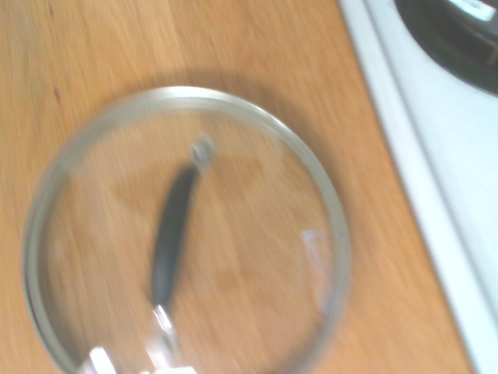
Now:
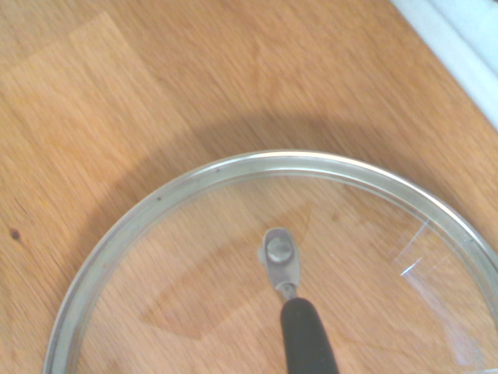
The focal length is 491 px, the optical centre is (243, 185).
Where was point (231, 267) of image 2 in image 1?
[177, 159]
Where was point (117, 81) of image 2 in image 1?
[152, 24]
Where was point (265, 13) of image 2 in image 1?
[262, 12]
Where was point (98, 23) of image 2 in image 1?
out of view
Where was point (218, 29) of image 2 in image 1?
[228, 13]
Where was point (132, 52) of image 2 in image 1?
[168, 9]
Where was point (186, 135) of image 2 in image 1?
[181, 71]
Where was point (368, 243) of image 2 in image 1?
[267, 175]
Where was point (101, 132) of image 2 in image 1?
[131, 51]
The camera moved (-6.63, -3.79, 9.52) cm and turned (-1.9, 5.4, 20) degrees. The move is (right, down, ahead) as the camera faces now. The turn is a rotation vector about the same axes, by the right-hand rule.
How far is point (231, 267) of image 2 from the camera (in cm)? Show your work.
Same point in image 1: (177, 159)
Lens distortion: small
With the camera's turn undone = (177, 159) rotated by (1.9, -5.4, -20) degrees = (122, 175)
Shift in x = 122 − 231 = -109 px
Pixels from centre = 122 − 243 = -121 px
Depth = (focal length × move right − pixels from centre × move ahead) ÷ shift = (491 × (-6.63) − (-121) × 9.52) ÷ (-109) = (-3255.33 − (-1151.92)) ÷ (-109) = -2103.41 ÷ (-109) = 19.3 cm
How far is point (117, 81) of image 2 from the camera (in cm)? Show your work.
Same point in image 1: (152, 24)
Lens distortion: small
With the camera's turn undone = (152, 24) rotated by (1.9, -5.4, -20) degrees = (48, 52)
Shift in x = 48 − 117 = -69 px
Pixels from centre = 48 − 243 = -195 px
Depth = (focal length × move right − pixels from centre × move ahead) ÷ shift = (491 × (-6.63) − (-195) × 9.52) ÷ (-69) = (-3255.33 − (-1856.4)) ÷ (-69) = -1398.93 ÷ (-69) = 20.3 cm
